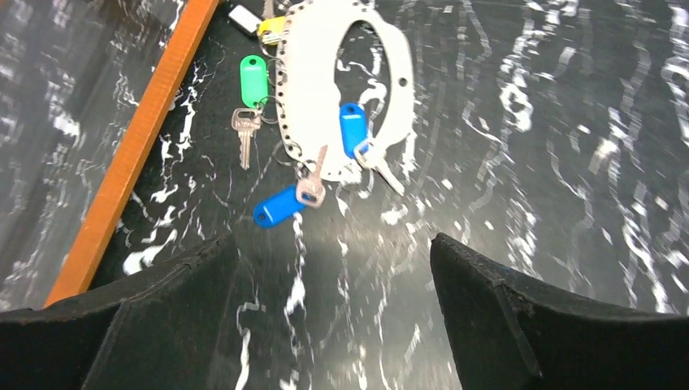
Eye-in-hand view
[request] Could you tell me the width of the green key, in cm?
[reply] About 2 cm across.
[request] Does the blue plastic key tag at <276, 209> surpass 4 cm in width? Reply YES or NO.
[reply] NO
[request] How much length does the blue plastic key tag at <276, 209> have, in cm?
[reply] Roughly 4 cm at its longest.
